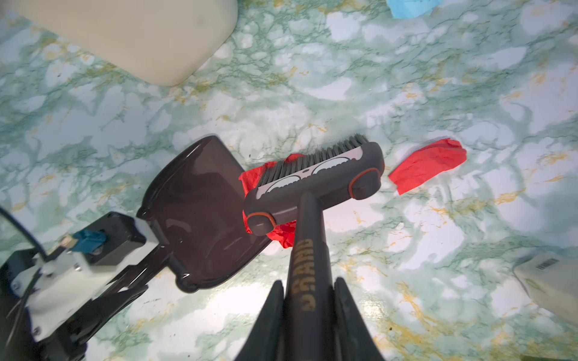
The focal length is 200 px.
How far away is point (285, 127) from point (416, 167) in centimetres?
17.3

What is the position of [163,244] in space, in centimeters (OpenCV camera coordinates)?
(-18.6, 8.5, 26.4)

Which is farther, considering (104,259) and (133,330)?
(133,330)

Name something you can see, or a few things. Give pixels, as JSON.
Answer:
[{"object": "brush handle", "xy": [308, 231]}]

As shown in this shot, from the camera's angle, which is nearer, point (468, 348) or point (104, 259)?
point (104, 259)

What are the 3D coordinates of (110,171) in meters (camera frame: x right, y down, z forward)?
(-0.302, -0.004, 0.313)

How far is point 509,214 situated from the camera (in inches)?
9.43

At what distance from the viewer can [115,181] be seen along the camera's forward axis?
1.017 feet

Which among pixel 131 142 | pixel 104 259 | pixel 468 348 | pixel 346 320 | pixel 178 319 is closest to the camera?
pixel 346 320

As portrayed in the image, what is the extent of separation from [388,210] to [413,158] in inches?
2.66

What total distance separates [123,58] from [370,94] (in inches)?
11.80

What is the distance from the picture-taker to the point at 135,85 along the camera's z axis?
1.044 ft

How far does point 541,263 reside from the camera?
8.37 inches

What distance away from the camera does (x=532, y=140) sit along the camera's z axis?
0.243m

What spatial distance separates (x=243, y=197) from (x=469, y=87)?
322mm

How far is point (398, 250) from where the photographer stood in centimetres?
25.1

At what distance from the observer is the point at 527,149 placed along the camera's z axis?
0.243 m

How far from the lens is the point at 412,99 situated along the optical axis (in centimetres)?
26.4
